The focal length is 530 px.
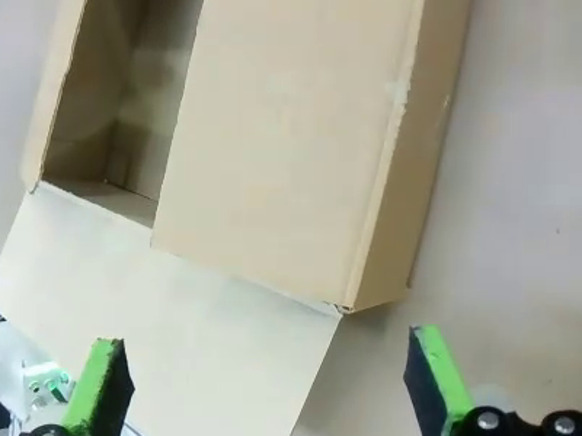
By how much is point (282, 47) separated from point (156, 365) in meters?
0.22

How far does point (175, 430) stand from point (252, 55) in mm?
240

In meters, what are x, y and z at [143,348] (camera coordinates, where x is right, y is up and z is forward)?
(-0.101, -0.091, 0.349)

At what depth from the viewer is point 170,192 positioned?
29.9 cm

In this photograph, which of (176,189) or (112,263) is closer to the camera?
(176,189)

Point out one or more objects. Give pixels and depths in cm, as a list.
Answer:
- box (287, 83): 27.9 cm

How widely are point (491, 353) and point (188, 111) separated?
10.02 inches

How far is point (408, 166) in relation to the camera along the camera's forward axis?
0.30m

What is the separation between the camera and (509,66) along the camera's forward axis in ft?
1.09

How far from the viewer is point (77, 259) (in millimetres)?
401

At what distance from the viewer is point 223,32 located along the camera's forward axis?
285mm

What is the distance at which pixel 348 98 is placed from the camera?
0.895 feet

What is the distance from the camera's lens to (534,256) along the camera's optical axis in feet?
1.07

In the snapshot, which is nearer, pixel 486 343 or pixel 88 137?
pixel 486 343

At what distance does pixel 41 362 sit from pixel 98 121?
440 millimetres

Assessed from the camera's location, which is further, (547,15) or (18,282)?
(18,282)

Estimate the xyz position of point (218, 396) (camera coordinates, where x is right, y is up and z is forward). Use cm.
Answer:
(-4.3, -11.1, 31.2)

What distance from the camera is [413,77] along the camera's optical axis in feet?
0.89
